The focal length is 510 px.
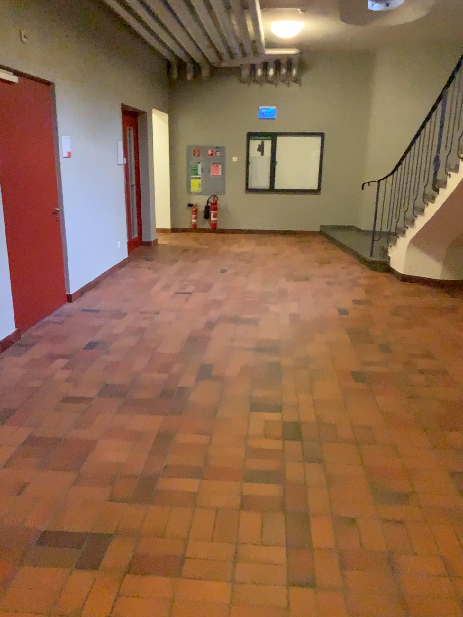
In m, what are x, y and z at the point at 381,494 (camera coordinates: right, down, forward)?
(0.70, 0.90, 2.38)

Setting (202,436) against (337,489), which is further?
(202,436)

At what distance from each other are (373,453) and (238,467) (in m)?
0.73

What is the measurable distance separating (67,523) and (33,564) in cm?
23

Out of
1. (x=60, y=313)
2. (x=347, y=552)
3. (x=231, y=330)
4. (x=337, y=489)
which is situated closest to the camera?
(x=347, y=552)

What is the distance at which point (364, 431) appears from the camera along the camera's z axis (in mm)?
2930

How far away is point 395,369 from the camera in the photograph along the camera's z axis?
3.80 m

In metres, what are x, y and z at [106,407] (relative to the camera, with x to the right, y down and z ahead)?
(-0.77, 0.66, 3.18)

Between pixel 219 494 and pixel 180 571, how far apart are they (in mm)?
482

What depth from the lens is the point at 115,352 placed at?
13.4ft

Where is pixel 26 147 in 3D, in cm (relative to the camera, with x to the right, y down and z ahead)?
(-174, -132, 438)

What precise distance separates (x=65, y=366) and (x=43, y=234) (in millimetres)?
1585

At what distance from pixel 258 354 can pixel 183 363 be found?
0.62 metres

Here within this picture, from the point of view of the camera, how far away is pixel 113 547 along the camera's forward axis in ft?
6.68

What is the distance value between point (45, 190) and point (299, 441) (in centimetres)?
340

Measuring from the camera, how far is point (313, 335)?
14.8 feet

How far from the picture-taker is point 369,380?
3594 millimetres

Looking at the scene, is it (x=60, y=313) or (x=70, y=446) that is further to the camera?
(x=60, y=313)

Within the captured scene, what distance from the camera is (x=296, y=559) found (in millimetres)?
1997

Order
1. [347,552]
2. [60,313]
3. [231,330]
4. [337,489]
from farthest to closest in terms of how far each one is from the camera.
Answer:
[60,313] → [231,330] → [337,489] → [347,552]

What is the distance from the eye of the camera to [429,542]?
2090 mm

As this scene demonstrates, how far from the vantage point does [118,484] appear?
95.5 inches

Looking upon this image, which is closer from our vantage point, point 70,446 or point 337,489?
point 337,489
